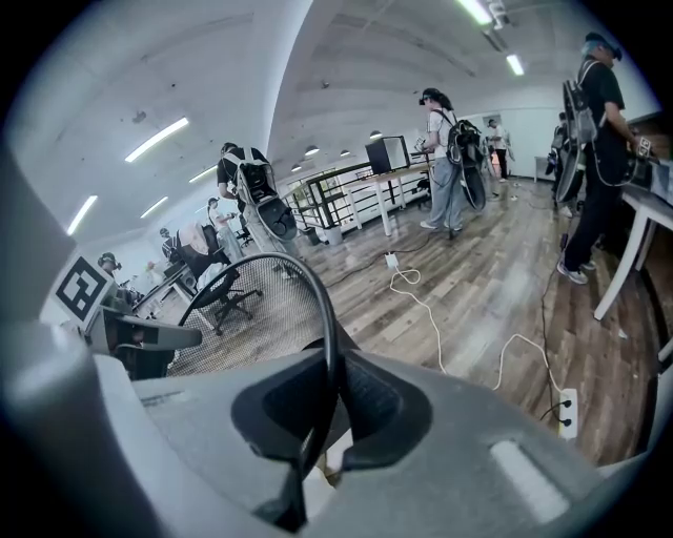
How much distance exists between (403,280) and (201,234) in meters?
2.072

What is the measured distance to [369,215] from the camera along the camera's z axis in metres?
2.747

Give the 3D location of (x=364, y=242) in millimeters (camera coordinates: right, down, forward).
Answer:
(356, -408, 2127)

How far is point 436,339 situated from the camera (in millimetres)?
751

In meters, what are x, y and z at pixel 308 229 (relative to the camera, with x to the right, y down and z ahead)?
(-0.501, -0.716, 2.595)

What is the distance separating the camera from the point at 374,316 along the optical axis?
1044mm

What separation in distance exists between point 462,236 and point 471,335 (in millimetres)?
1230

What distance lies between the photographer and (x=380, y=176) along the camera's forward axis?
176.8cm

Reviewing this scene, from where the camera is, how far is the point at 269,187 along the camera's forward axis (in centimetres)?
138.4

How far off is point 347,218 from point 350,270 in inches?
55.55

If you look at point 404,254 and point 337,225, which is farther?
point 337,225

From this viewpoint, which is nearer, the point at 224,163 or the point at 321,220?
the point at 224,163

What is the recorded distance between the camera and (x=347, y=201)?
267.3 cm

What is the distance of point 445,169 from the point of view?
1255mm

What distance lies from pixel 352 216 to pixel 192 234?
234.7cm

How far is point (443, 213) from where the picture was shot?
1.581 metres

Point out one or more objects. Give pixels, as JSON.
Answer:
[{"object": "wastebasket", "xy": [248, 315]}]

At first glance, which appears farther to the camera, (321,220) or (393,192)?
(393,192)
